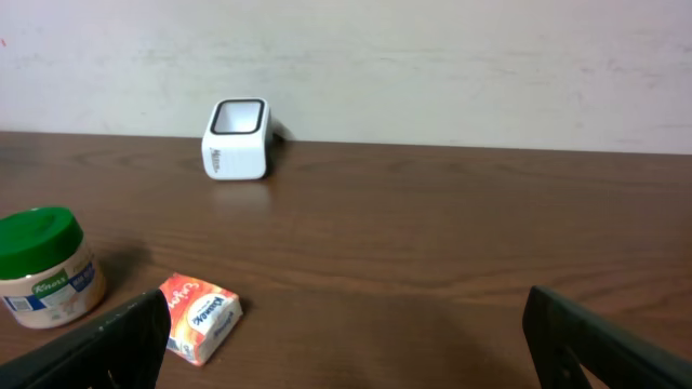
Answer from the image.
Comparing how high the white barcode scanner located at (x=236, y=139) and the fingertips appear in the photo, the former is higher.
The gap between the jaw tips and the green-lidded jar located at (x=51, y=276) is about 28.8 cm.
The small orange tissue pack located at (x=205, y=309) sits 21.5 cm from the gripper's fingertips.
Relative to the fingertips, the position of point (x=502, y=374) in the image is lower.
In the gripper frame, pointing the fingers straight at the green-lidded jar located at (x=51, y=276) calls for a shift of 22.7 cm left and 10.0 cm down.
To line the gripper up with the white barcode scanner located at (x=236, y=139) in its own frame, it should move 14.8 cm left and 6.1 cm down.
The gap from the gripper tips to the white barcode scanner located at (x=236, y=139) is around 42.2 cm.
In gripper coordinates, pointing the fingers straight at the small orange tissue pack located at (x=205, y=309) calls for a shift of 10.8 cm left and 12.5 cm down.
